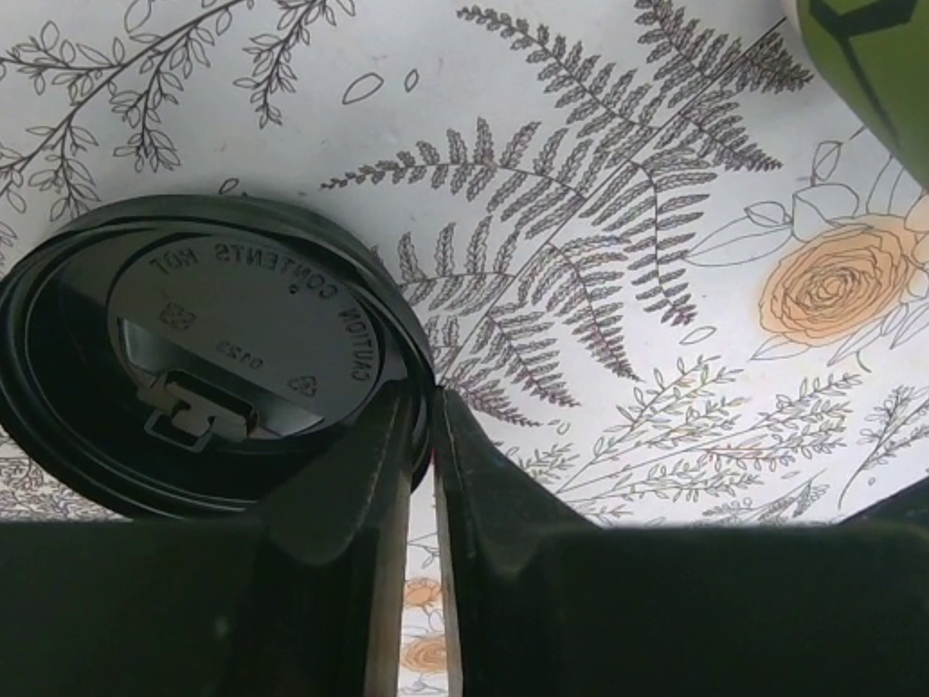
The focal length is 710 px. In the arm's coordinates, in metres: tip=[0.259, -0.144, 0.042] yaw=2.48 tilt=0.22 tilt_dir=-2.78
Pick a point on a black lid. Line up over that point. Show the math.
Black lid: pixel (184, 346)
Going straight down, the gripper lands at: (419, 384)
Error right in the picture ~ -0.051 m
Error up in the picture ~ 0.003 m
Picture right, in the arm's axes = (cos(yaw), sin(yaw)) = (cos(2.48), sin(2.48)) = (-0.789, 0.614)
Picture up, in the arm's axes = (-sin(yaw), cos(yaw)) = (-0.614, -0.789)
Move = error right * picture right + error up * picture up = -0.051 * (-0.789, 0.614) + 0.003 * (-0.614, -0.789) = (0.038, -0.034) m
New position = tip + move = (0.259, -0.144) + (0.038, -0.034) = (0.297, -0.178) m
Length of the move = sqrt(0.038**2 + (-0.034)**2) = 0.051 m
Lined up before moving (within 0.02 m)? 0.051 >= 0.02, so no
